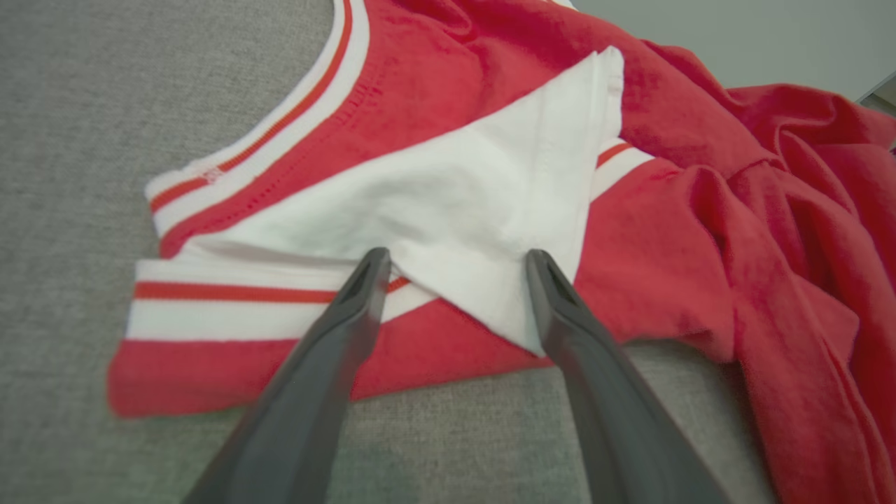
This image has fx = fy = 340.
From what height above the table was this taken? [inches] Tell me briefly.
The camera is at 3.6 inches.
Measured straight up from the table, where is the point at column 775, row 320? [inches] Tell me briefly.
Its height is 1.0 inches.
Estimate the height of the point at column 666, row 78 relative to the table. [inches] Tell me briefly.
It's 1.4 inches up.
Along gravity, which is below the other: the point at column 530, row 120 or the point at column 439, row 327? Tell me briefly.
It's the point at column 439, row 327.
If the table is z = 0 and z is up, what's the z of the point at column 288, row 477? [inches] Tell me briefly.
It's 0.8 inches up.
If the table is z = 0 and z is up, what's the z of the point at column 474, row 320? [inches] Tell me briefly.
Its height is 0.0 inches.
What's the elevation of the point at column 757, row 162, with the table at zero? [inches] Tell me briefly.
Its height is 1.4 inches.
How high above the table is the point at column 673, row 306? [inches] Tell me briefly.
It's 0.7 inches up.
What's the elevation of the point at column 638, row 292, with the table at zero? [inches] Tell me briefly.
It's 0.6 inches up.
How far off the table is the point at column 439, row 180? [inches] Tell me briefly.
It's 0.7 inches up.
